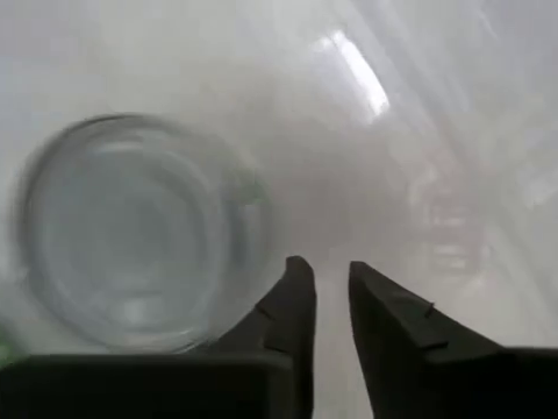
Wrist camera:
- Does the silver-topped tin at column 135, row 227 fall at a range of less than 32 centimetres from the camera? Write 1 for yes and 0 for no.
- 1
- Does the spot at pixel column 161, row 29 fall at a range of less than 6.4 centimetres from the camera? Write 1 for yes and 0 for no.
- 0
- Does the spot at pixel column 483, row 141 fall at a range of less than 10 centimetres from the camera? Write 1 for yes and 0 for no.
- 0
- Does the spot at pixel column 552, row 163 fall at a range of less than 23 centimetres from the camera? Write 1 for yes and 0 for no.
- 1
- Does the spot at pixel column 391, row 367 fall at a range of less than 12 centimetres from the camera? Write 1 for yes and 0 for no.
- 1
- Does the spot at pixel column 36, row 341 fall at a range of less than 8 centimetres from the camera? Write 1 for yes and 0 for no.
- 0
